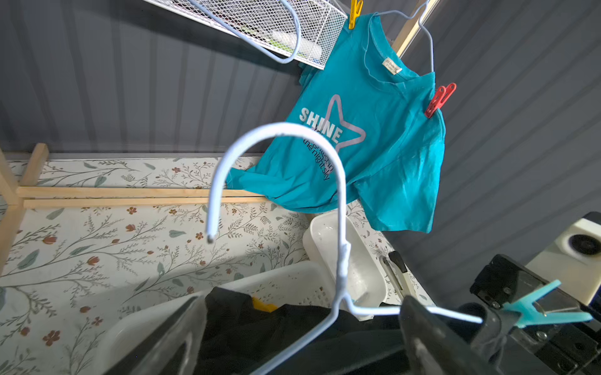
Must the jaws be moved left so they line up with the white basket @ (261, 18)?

yes

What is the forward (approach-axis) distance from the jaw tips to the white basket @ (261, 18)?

The approach-axis offset between the TCP and the white basket @ (261, 18) is 38.6 centimetres.

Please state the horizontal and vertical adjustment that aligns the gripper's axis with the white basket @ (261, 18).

In the end effector's frame, pointing the fingers straight at the white basket @ (261, 18) calls for a shift of 6.7 centimetres to the left and 16.7 centimetres up.

